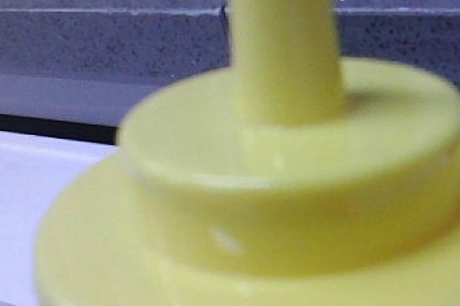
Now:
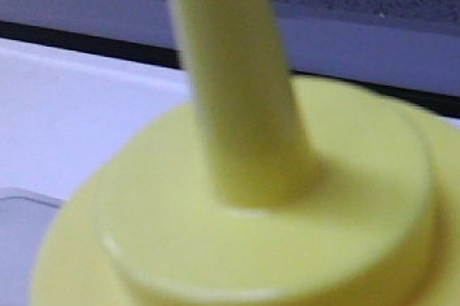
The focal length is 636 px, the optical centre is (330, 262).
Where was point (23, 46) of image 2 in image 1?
[8, 136]
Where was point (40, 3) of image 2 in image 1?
[22, 93]
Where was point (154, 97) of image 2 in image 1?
hidden
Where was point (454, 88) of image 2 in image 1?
hidden
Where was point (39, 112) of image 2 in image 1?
[18, 204]
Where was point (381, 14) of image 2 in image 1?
hidden
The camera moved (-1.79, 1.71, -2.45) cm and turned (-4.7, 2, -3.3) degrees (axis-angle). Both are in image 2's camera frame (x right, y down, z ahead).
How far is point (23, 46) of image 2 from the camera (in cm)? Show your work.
Same point in image 1: (8, 136)
Lens distortion: small
Without the rotation = (8, 136) rotated by (4.7, -2, 3.3) degrees = (-18, 58)
Parallax in x = -18 - 23 = -41 px
Pixels from centre = -18 - 330 = -348 px
Depth = (focal length × move right - pixels from centre × move ahead) / parallax = (636 × (-1.79) - (-348) × (-2.45)) / (-41) = (-1138.44 - 852.6) / (-41) = -1991.04 / (-41) = 48.6 cm
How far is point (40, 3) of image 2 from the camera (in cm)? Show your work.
Same point in image 1: (22, 93)
Lens distortion: small
Without the rotation = (22, 93) rotated by (4.7, -2, 3.3) degrees = (-2, 13)
Parallax in x = -2 - 40 = -42 px
Pixels from centre = -2 - 330 = -332 px
Depth = (focal length × move right - pixels from centre × move ahead) / parallax = (636 × (-1.79) - (-332) × (-2.45)) / (-42) = (-1138.44 - 813.4) / (-42) = -1951.84 / (-42) = 46.5 cm
